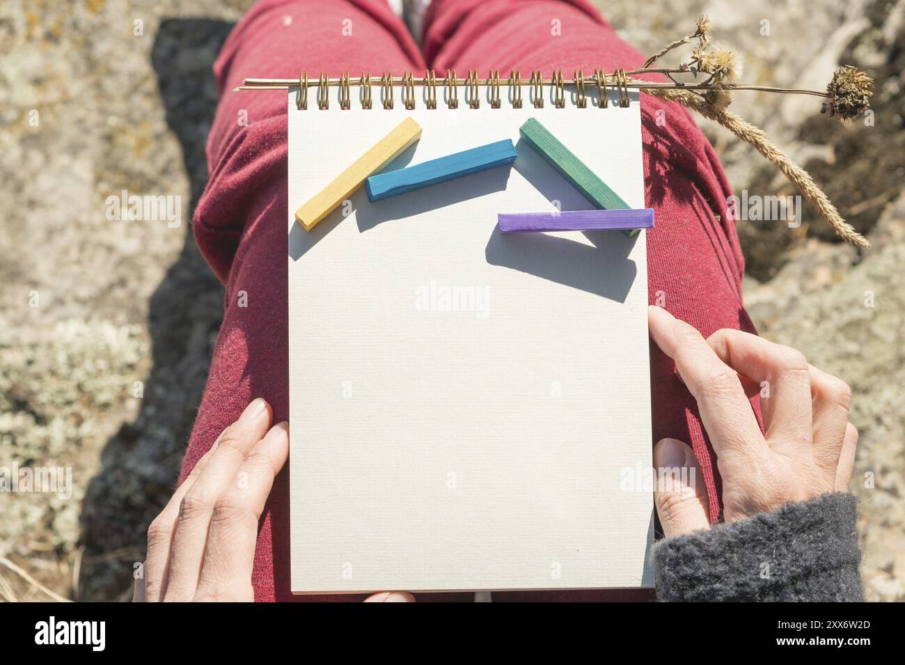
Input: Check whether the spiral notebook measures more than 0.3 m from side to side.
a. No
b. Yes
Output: a
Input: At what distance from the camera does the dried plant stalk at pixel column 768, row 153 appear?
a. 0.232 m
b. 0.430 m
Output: b
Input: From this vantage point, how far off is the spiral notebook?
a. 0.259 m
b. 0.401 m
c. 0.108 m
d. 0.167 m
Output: b
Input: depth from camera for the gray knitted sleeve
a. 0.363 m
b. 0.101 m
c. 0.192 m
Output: a
